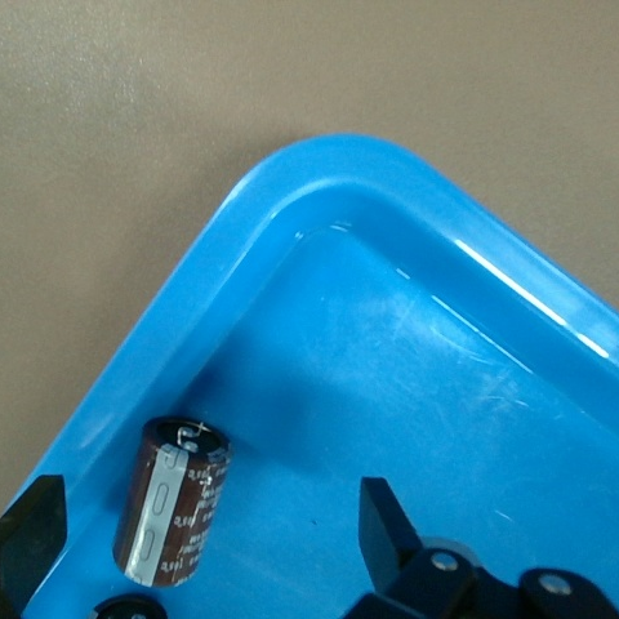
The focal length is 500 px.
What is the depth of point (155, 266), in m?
0.169
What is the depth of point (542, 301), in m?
0.132
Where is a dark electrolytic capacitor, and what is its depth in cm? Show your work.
Pixel: (183, 457)
Endpoints: (150, 586), (192, 420)
Size in pixels = √((192 - 150)² + (586 - 420)²) = 171 px
Actual size ≈ 5.1 cm
Depth = focal length × actual size / size in pixels = 500 × 5.1 / 171 = 14.9 cm
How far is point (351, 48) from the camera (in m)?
0.154
